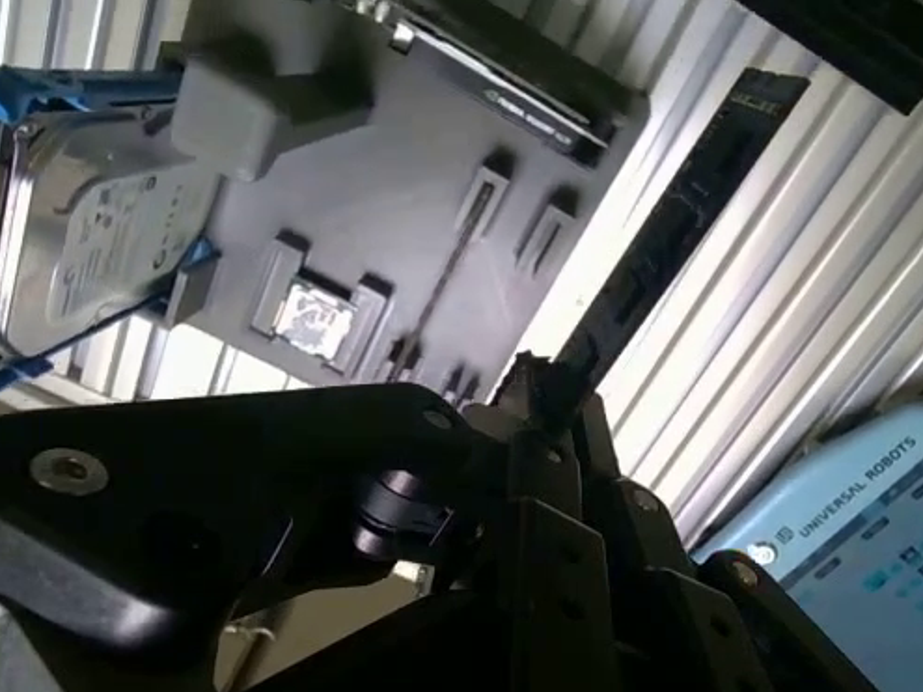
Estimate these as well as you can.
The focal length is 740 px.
the ram at column 666, row 224 long side:
6.2 centimetres
the ram at column 666, row 224 z-depth:
14.0 centimetres
